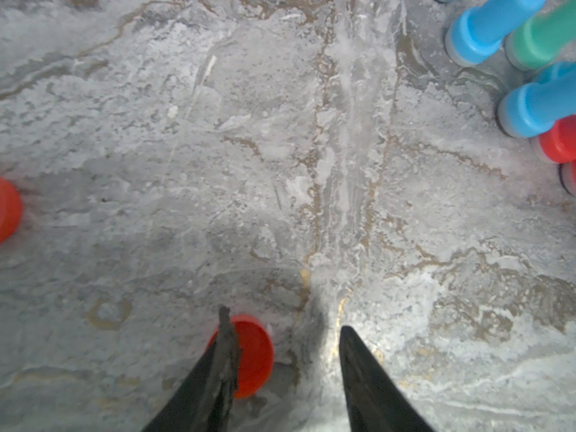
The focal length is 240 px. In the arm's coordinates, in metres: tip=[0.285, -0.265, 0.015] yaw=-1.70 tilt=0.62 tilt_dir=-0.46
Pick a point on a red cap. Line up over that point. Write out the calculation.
Red cap: pixel (252, 354)
Going straight down, the gripper lands at: (285, 333)
Error right in the image ≈ -0.015 m
Error up in the image ≈ -0.004 m
Image right, in the arm's axes = (cos(yaw), sin(yaw)) = (cos(-1.70), sin(-1.70)) = (-0.129, -0.992)
Image up, in the arm's axes = (-sin(yaw), cos(yaw)) = (0.992, -0.129)
Move = error right * image right + error up * image up = -0.015 * (-0.129, -0.992) + (-0.004) * (0.992, -0.129) = (-0.002, 0.015) m
Target = tip + move = (0.285, -0.265) + (-0.002, 0.015) = (0.283, -0.250) m
Distance to move = sqrt((-0.002)^2 + 0.015^2) = 0.015 m
Lined up before moving (within 0.02 m)? 0.015 < 0.02, so yes
